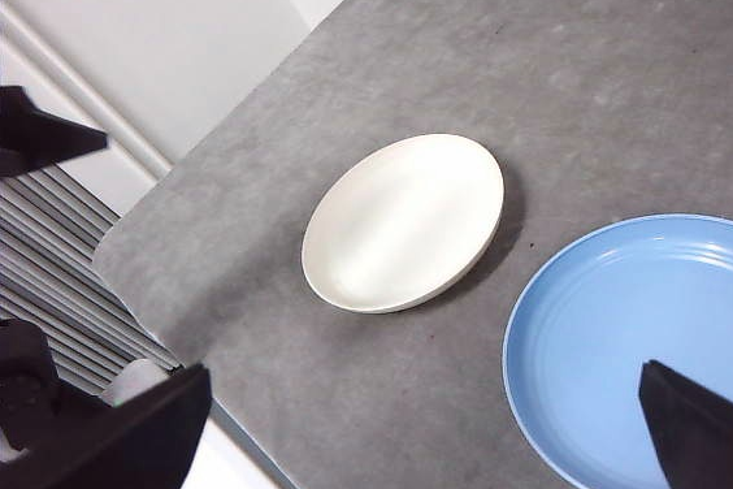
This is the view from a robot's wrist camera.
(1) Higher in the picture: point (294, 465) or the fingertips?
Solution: The fingertips are higher in the picture.
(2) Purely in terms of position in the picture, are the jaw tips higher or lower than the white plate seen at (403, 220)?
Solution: In the picture, the jaw tips appear lower than the white plate seen at (403, 220).
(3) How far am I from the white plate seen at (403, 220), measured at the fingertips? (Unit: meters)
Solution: The separation between the fingertips and the white plate seen at (403, 220) measures 0.430 meters.
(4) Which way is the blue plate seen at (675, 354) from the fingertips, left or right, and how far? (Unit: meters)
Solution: In the left-right direction, the blue plate seen at (675, 354) is displaced from the claw by 0.157 meters to the right.
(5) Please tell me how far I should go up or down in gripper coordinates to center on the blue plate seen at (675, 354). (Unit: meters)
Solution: The up/down move of the end effector in its own frame that lines it up with the blue plate seen at (675, 354) is 0.129 meters down.
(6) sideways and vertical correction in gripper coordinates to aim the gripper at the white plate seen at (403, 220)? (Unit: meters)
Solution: To center the white plate seen at (403, 220) on the tool axis, the gripper moves 0.020 meters to the left and 0.110 meters down.
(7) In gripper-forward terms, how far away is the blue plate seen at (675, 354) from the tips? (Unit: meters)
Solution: The remaining forward travel before the fingers are even with the blue plate seen at (675, 354) is 0.215 meters.
